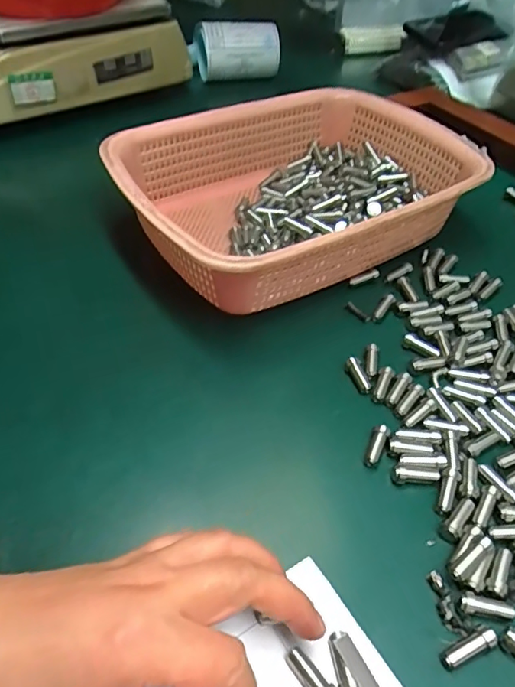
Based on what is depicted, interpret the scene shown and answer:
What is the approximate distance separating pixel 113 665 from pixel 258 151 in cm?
47.2

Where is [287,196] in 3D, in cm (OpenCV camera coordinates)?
(2.9, -14.0, 49.7)

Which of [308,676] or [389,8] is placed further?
[389,8]

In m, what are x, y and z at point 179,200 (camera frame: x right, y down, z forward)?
(-0.076, -0.139, 0.506)

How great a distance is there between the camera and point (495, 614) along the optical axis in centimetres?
25.7

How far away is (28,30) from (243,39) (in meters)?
0.289

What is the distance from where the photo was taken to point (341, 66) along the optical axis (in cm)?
83.2

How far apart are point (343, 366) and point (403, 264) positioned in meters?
0.128

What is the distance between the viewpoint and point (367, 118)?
1.750ft

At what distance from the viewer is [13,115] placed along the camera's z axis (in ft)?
1.927

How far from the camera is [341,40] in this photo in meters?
0.813

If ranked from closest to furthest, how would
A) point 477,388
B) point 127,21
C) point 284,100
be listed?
point 477,388 < point 284,100 < point 127,21

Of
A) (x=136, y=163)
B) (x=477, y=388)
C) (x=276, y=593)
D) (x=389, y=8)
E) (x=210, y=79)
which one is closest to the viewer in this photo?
(x=276, y=593)

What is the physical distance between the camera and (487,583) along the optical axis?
10.44 inches

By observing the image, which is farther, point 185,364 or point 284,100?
point 284,100

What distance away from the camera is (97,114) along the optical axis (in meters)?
0.659

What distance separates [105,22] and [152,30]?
0.061 m

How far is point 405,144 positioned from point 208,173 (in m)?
0.200

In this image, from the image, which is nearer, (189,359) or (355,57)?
(189,359)

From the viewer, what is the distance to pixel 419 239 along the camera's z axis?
0.458 m

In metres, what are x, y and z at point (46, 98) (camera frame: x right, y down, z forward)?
(-0.243, -0.282, 0.600)

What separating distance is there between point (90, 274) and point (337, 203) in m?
0.224

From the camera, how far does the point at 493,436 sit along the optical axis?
0.329m
